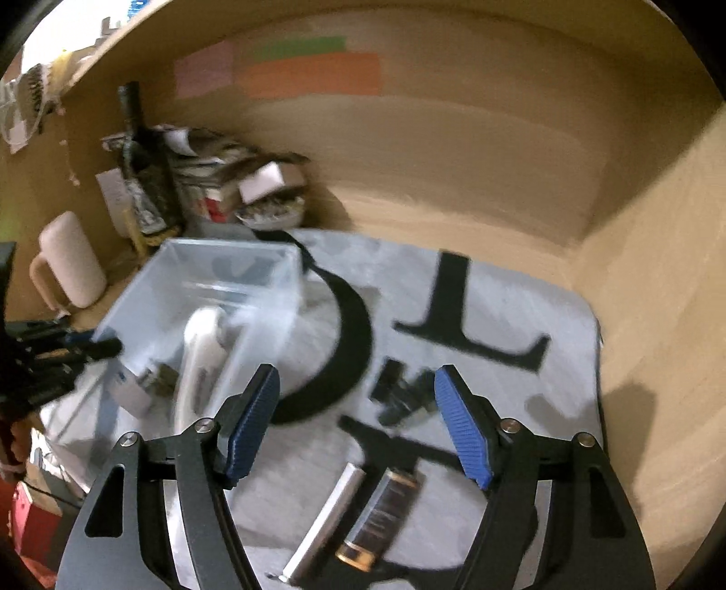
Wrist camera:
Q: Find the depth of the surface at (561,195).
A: 28.2 centimetres
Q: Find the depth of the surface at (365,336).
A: 27.1 centimetres
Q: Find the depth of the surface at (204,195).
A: 34.6 centimetres
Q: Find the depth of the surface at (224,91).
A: 32.5 centimetres
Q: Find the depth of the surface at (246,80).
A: 30.7 centimetres
